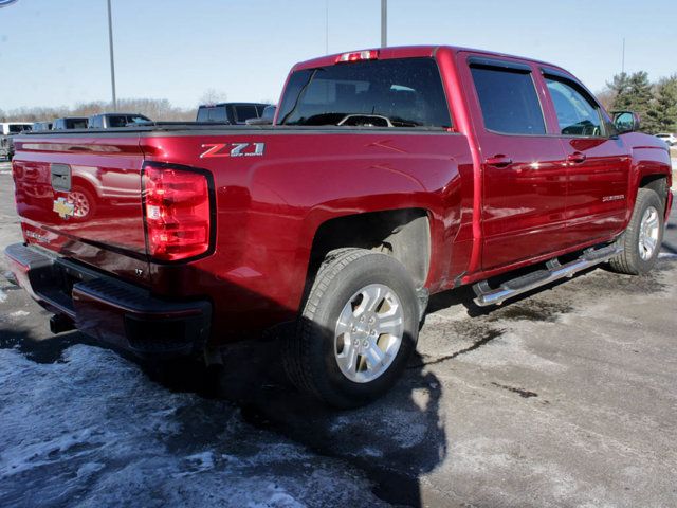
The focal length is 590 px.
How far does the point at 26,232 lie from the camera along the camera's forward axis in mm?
3684

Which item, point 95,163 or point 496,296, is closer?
point 95,163

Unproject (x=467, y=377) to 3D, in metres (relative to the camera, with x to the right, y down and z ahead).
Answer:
(0.79, 0.76, 3.67)

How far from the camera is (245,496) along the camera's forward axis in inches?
96.3

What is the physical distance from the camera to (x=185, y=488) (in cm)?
251

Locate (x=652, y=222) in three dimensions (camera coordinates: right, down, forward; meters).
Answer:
(3.34, -0.33, 6.32)

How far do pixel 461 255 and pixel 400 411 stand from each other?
109 cm

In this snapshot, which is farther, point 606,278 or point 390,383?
point 606,278

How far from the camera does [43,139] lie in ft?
10.8

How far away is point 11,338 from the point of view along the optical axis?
14.3 ft

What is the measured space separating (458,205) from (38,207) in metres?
2.46

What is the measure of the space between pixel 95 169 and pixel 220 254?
0.76 m

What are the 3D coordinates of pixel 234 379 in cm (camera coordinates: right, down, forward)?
(-65, 78, 368)

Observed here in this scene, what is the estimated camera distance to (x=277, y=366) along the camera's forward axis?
3887 mm

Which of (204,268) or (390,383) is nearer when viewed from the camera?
(204,268)

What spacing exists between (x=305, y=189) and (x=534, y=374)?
1971 mm

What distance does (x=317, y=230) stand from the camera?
3.07 meters

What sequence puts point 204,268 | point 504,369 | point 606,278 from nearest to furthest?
point 204,268
point 504,369
point 606,278

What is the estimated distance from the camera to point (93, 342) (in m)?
4.21

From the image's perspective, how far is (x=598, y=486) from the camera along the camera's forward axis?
2545 millimetres

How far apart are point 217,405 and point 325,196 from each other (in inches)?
52.5

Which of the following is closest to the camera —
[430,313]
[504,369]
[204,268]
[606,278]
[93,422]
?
[204,268]

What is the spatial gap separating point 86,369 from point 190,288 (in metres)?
1.65
